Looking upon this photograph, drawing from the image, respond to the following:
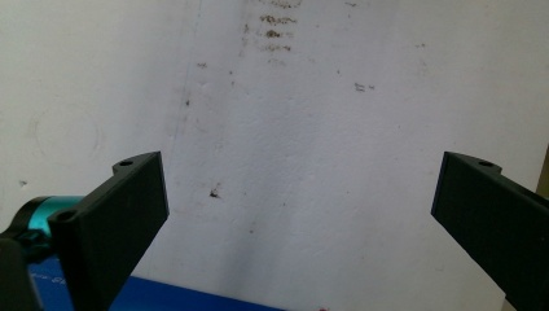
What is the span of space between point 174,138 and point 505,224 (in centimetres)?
21.0

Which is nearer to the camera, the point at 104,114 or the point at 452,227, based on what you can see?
the point at 452,227

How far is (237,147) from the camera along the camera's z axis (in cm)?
22.6

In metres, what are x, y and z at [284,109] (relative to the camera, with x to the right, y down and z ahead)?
(0.008, -0.037, 0.225)

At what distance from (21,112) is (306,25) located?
0.238m

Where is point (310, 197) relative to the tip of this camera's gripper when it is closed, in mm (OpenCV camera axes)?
(19, 27, 116)

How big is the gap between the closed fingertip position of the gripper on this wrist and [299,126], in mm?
117

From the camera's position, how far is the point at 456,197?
0.090m

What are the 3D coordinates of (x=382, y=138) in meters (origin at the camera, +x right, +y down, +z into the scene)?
(0.087, -0.014, 0.227)

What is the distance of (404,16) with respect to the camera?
222 millimetres

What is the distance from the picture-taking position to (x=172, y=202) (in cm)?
22.8

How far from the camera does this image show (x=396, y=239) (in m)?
0.232

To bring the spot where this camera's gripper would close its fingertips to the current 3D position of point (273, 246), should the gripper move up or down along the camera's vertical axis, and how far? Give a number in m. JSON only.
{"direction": "down", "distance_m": 0.068}

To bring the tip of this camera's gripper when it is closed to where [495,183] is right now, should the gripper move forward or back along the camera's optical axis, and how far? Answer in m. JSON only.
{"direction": "back", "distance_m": 0.039}

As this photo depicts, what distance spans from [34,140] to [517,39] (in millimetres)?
396

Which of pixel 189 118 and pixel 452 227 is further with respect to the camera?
pixel 189 118

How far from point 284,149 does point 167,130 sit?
0.095m

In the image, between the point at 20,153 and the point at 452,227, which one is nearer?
the point at 452,227

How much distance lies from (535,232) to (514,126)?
0.712 feet

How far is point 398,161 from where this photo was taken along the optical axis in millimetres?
228

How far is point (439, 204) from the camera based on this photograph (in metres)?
0.098

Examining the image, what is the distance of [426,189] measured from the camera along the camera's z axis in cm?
23.0

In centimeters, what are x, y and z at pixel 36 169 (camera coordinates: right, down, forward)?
(-19.3, 1.1, 22.6)

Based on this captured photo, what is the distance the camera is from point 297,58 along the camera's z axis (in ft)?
0.731

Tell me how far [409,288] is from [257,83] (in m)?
0.212
